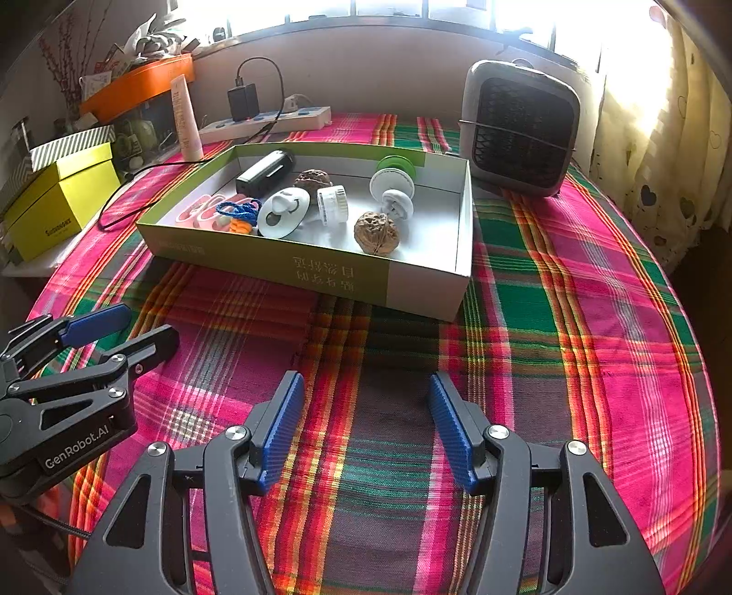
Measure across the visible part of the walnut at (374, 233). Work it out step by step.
True span ≈ 2.6 cm
Endpoints: (354, 233), (398, 233)
Span in the image = 398 - 354 = 44 px
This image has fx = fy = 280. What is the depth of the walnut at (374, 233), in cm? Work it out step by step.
Distance from the camera = focal length * true span / span in the image = 280 * 2.6 / 44 = 16.5 cm
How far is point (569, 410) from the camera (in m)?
0.109
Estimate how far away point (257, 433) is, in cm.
7.5
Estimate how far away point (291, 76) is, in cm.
42.0
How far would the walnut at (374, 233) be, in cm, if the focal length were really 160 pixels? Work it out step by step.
Distance from the camera = focal length * true span / span in the image = 160 * 2.6 / 44 = 9.5 cm
